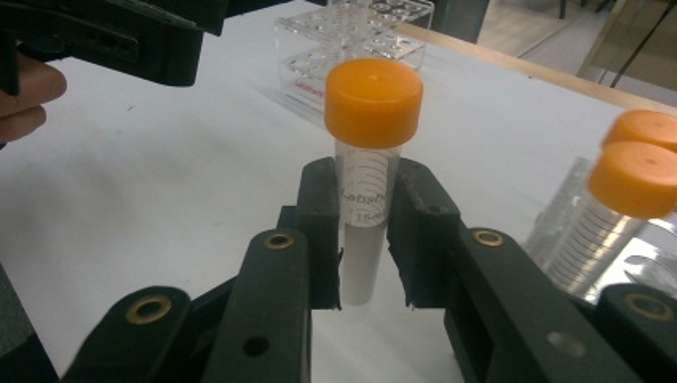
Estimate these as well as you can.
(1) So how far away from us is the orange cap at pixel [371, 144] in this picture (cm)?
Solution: 6.8
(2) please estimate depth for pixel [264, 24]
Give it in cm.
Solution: 50.3
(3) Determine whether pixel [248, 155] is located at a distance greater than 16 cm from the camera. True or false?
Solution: True.
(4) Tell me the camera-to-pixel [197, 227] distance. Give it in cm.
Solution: 23.3
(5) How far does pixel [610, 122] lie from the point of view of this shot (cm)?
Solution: 34.8
